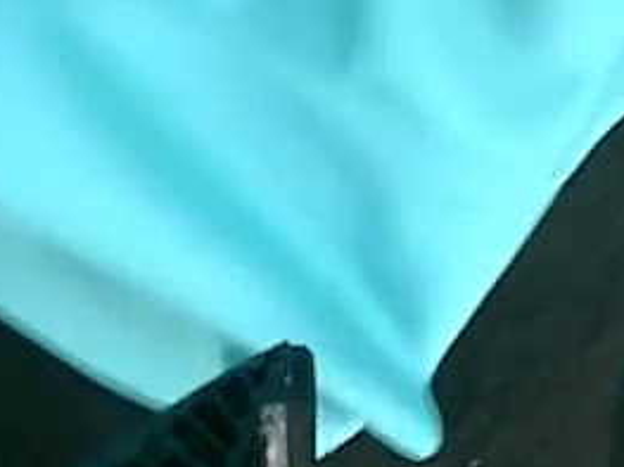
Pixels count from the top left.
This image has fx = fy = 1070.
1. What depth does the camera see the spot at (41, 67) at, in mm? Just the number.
175
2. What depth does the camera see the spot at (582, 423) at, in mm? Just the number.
202
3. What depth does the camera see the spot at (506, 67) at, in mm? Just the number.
167
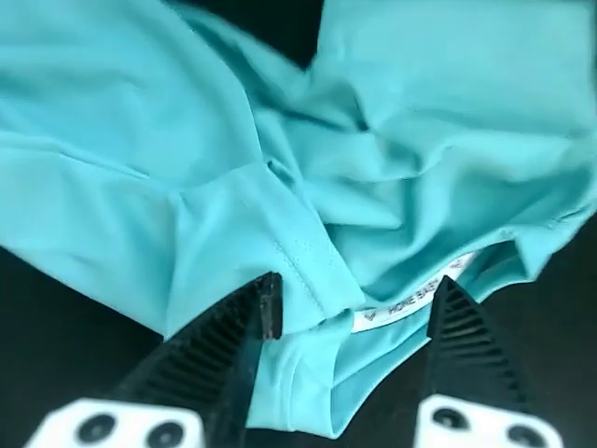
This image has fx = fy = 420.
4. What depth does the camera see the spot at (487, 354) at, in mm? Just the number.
92
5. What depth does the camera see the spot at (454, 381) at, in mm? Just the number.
85
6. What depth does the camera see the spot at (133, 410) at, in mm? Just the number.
75
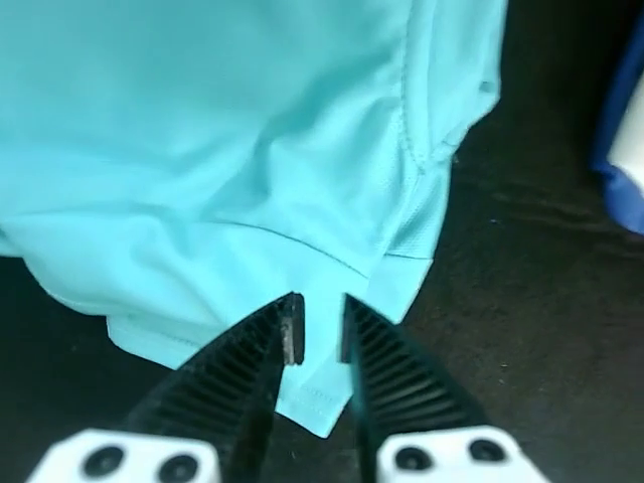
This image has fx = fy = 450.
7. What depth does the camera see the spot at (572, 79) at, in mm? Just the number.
184
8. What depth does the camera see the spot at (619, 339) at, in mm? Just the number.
215
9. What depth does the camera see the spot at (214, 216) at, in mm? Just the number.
181
